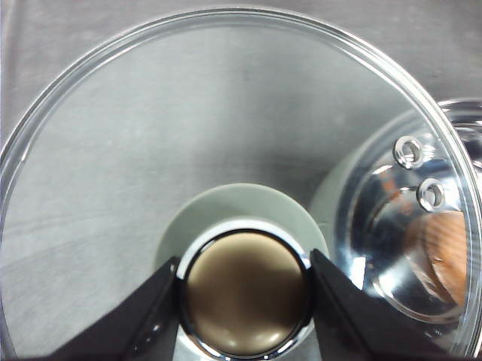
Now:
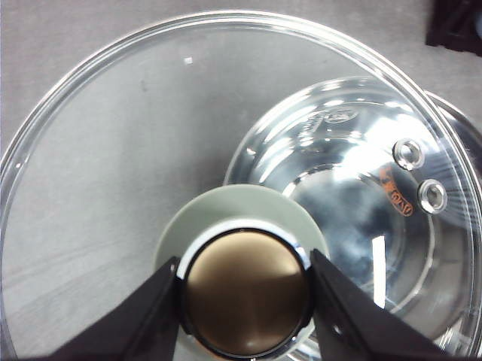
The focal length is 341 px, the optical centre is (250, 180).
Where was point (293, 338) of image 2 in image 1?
moved
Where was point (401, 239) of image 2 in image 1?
out of view
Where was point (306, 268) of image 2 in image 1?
on the gripper
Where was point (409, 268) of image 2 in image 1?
out of view
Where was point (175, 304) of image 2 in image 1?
on the gripper
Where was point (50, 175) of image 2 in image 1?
[148, 145]
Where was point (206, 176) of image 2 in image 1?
[295, 173]
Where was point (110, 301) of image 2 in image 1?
hidden
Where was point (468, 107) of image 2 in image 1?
out of view
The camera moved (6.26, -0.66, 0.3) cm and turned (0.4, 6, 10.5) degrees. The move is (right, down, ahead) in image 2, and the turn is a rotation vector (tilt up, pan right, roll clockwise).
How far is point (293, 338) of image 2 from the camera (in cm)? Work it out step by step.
In image 1: it moved, so can't triangulate
Estimated depth ~ 10.5 cm
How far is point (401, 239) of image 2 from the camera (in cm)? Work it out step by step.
In image 1: out of view, so can't triangulate
Estimated depth ~ 33.9 cm
